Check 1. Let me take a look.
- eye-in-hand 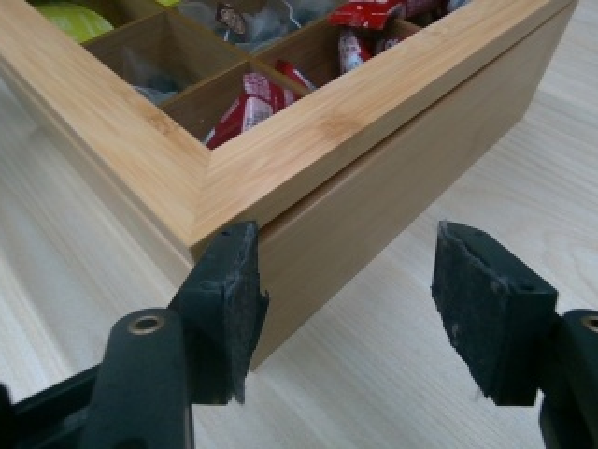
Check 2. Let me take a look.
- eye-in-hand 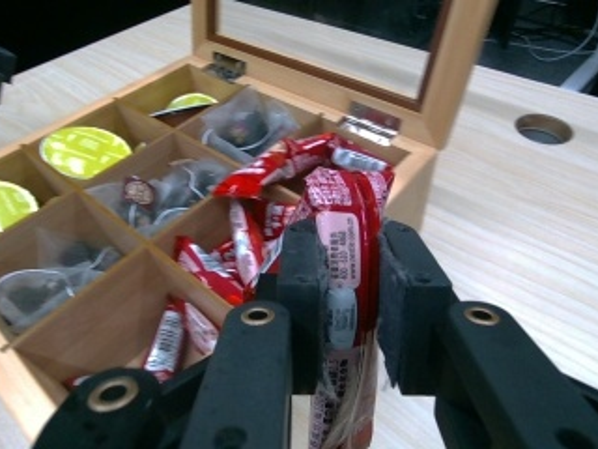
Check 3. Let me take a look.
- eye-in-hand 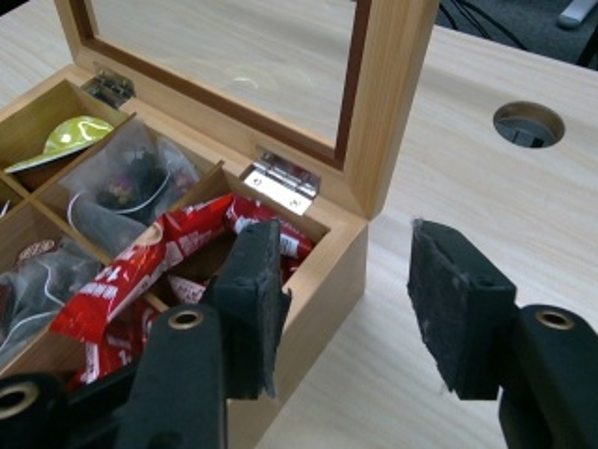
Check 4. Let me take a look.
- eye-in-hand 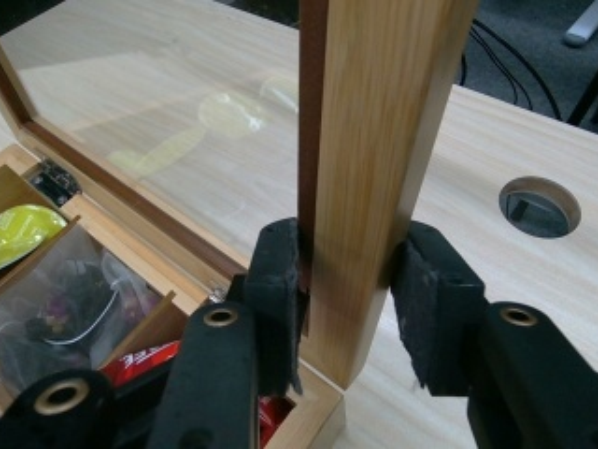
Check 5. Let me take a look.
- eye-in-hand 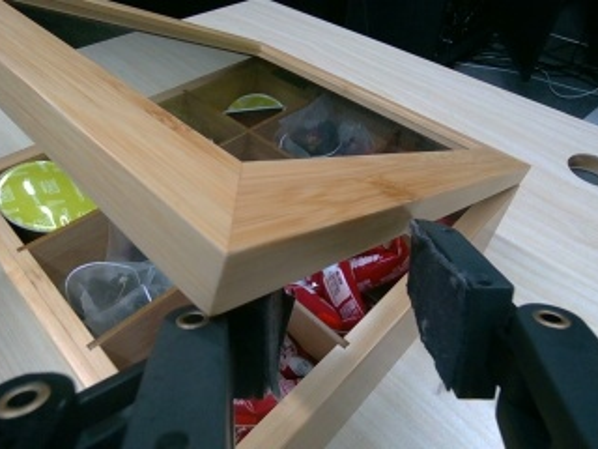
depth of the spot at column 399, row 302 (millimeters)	174
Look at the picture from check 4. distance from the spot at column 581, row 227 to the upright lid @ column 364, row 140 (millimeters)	247
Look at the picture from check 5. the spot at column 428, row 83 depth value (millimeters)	472
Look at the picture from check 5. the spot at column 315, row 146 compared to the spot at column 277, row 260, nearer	spot at column 277, row 260
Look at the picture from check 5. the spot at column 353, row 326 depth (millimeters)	170
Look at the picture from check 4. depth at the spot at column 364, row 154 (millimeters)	70
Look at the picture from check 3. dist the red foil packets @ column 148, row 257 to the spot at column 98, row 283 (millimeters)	21
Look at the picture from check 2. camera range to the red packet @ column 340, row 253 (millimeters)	90
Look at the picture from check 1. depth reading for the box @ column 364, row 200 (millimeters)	151
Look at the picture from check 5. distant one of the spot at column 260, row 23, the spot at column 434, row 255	spot at column 260, row 23
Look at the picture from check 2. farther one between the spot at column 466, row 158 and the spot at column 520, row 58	spot at column 520, row 58
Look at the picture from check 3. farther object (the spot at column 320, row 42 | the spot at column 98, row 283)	spot at column 320, row 42
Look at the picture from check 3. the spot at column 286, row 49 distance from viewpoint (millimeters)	378
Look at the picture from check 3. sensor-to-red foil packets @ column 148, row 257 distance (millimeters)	168
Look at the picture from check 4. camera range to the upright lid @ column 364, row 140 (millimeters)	68
